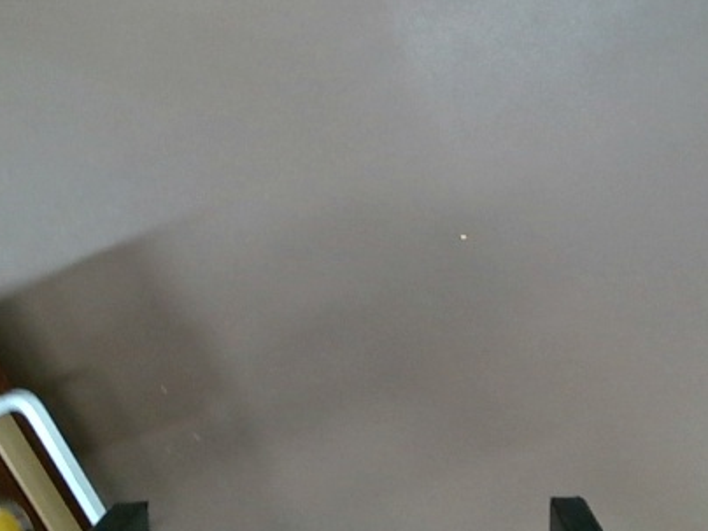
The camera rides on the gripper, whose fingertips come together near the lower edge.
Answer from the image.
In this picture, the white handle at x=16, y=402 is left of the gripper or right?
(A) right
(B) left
B
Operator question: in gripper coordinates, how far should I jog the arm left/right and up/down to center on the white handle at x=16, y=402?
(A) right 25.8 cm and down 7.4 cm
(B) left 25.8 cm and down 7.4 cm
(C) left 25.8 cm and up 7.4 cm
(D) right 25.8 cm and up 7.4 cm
B
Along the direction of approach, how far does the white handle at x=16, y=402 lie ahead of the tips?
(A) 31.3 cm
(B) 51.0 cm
A
